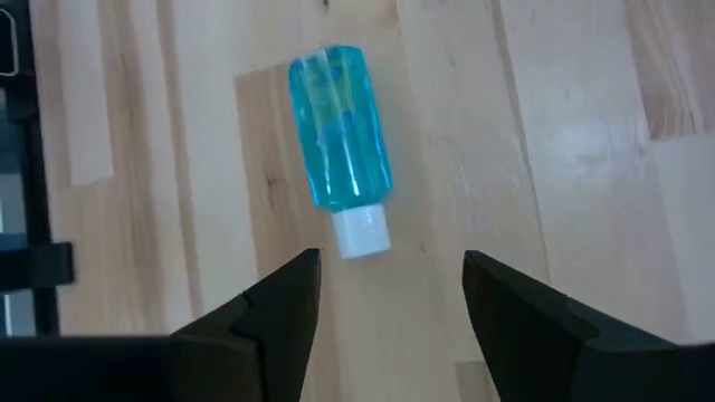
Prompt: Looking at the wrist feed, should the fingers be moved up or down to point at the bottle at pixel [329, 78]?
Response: up

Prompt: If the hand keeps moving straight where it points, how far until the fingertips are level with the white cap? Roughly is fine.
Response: approximately 41 mm

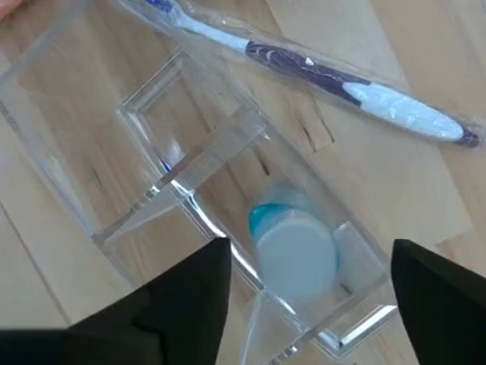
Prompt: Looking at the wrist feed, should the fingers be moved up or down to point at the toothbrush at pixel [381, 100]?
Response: up

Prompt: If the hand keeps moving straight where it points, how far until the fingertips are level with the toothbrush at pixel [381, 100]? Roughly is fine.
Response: approximately 87 mm

